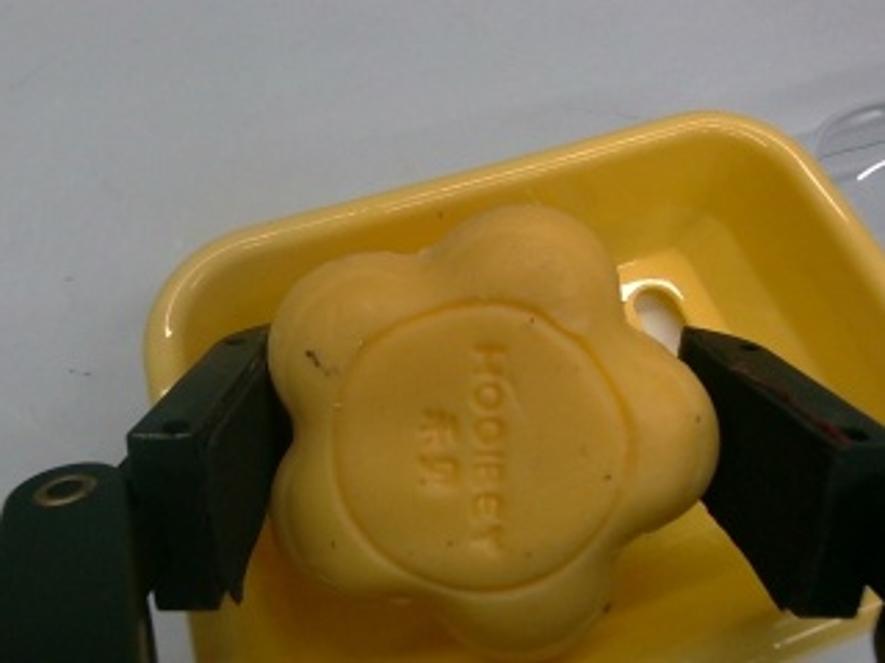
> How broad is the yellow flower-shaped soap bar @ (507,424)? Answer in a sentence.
A grasp on the yellow flower-shaped soap bar @ (507,424) requires a jaw opening of about 0.052 m.
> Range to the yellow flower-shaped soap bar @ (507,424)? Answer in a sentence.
Measured from the camera, the yellow flower-shaped soap bar @ (507,424) is 0.070 m away.
